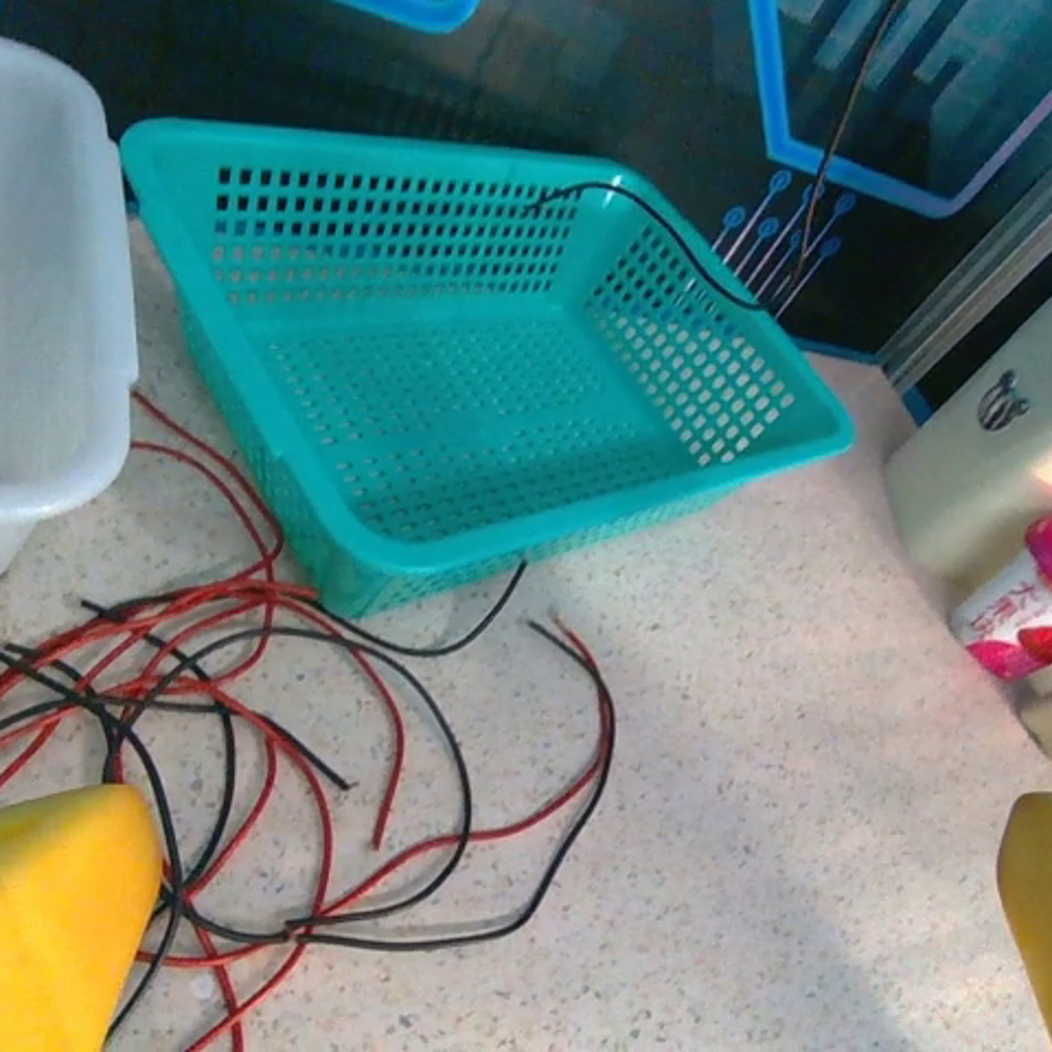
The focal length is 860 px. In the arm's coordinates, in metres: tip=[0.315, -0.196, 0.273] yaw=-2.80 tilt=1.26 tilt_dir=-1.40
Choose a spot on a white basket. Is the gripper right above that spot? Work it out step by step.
White basket: at (1, 367)
Spot straight below the gripper: below the image
Gap right in the image ~ -0.169 m
Gap up in the image ~ 0.272 m
Image right, in the arm's axes = (cos(yaw), sin(yaw)) = (cos(-2.80), sin(-2.80)) = (-0.942, -0.335)
Image up, in the arm's axes = (-sin(yaw), cos(yaw)) = (0.335, -0.942)
Move = gap right * image right + gap up * image up = -0.169 * (-0.942, -0.335) + 0.272 * (0.335, -0.942) = (0.250, -0.200) m
New position = tip + move = (0.315, -0.196) + (0.250, -0.200) = (0.565, -0.396) m
Length of the move = sqrt(0.250**2 + (-0.200)**2) = 0.320 m
Lined up (within 0.02 m)? 0.320 >= 0.02, so no
